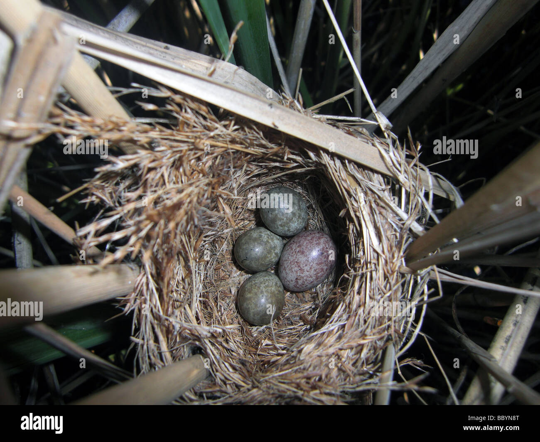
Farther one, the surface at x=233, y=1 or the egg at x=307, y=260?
egg at x=307, y=260
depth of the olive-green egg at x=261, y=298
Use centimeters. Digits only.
11.9
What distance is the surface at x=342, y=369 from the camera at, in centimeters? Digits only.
9.4
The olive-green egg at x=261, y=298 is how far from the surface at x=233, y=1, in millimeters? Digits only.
82
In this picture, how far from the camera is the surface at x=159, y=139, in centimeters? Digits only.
9.0
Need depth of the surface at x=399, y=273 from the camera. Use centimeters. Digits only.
9.6
